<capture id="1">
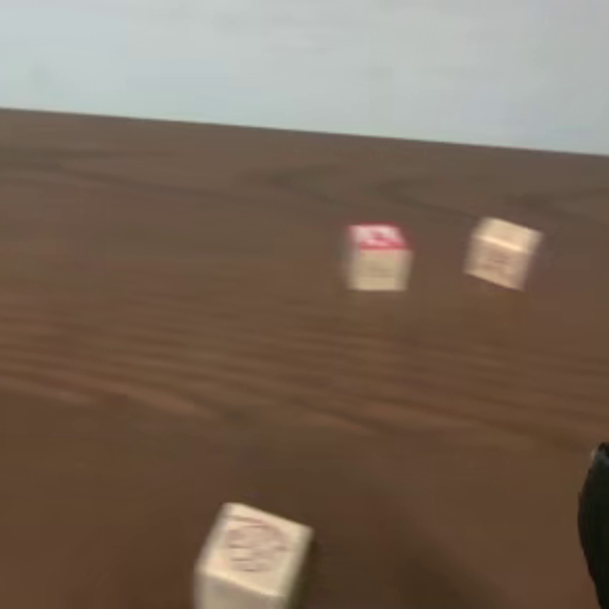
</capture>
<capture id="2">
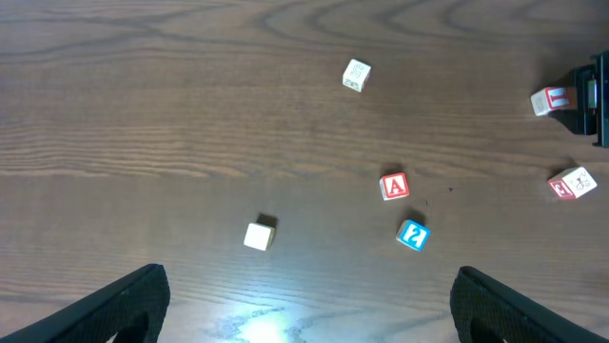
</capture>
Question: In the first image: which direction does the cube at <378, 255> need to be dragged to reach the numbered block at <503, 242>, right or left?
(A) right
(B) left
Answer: (A) right

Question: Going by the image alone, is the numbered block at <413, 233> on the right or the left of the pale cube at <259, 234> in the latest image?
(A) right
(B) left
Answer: (A) right

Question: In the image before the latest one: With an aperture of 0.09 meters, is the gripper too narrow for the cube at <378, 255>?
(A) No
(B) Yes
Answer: (A) No

